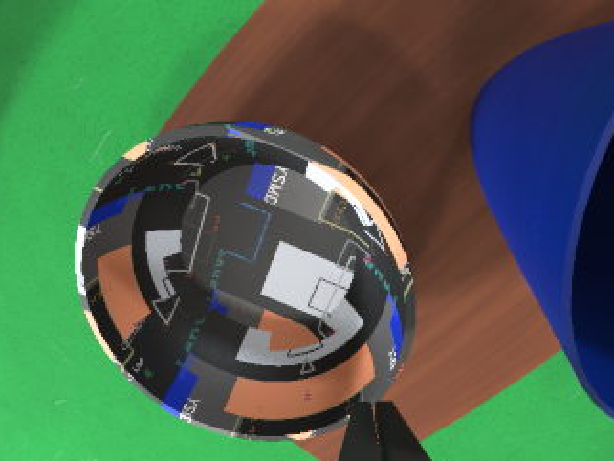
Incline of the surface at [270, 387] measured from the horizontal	70°
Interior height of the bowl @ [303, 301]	54 millimeters
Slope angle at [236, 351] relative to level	55°
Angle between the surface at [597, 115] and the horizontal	90°
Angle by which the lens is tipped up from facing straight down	23°
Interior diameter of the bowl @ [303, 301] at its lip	129 millimeters
